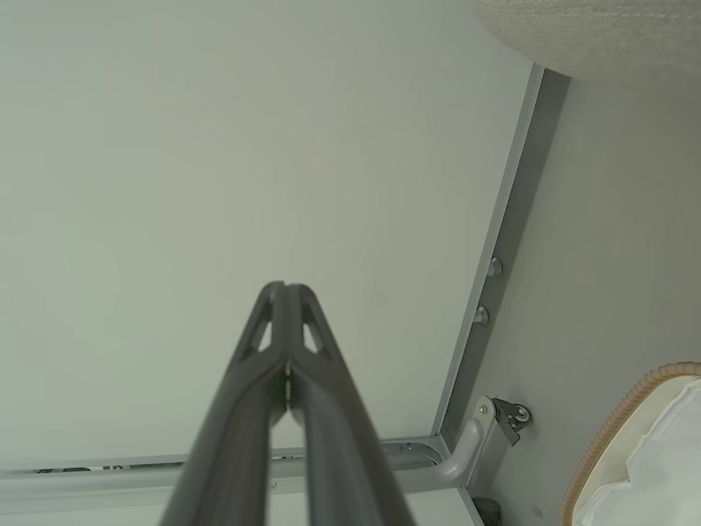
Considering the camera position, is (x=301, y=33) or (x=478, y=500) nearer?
(x=301, y=33)

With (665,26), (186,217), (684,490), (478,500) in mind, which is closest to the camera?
(665,26)

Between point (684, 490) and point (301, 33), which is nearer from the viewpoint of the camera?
point (684, 490)

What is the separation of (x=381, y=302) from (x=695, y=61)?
60.3 centimetres

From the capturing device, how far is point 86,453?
0.78 metres

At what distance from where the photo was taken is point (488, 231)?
2.478 feet

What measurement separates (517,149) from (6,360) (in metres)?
0.89

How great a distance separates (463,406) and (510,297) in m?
0.29

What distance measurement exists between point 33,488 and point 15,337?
32.3cm

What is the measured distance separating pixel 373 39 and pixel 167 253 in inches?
16.37

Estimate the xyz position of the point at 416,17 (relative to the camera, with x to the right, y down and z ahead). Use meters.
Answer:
(0.082, -0.311, 0.569)

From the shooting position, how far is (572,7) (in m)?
0.23

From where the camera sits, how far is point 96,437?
0.77 meters

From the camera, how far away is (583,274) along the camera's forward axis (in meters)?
0.67

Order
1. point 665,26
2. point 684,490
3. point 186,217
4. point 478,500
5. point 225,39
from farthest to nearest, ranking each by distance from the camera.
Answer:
point 478,500 > point 186,217 > point 225,39 > point 684,490 > point 665,26

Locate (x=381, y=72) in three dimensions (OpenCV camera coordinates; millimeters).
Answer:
(40, -252, 591)

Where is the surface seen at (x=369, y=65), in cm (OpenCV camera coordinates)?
(2.4, -25.9, 58.2)

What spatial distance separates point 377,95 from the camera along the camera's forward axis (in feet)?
1.98

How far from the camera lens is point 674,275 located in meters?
0.54

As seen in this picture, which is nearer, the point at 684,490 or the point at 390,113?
the point at 684,490

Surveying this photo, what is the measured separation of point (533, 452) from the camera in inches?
30.62

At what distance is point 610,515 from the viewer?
1.576ft

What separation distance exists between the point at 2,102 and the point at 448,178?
0.62 meters
